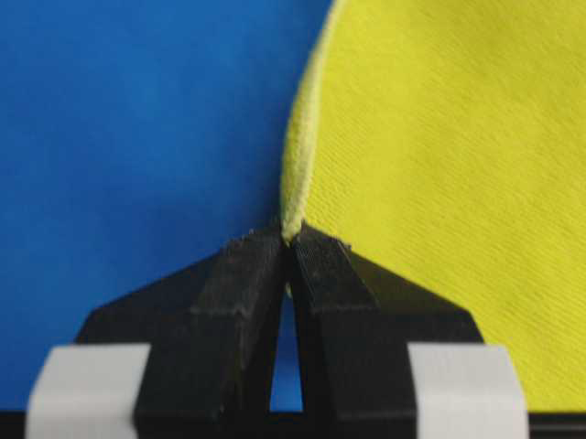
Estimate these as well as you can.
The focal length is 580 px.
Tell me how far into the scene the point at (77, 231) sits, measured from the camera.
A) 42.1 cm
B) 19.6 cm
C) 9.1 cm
B)
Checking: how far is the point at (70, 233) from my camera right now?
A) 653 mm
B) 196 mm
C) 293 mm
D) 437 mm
B)
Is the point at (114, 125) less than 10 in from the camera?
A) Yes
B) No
A)
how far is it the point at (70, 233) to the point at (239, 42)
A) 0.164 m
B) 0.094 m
B)
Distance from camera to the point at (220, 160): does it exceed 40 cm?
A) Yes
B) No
B)
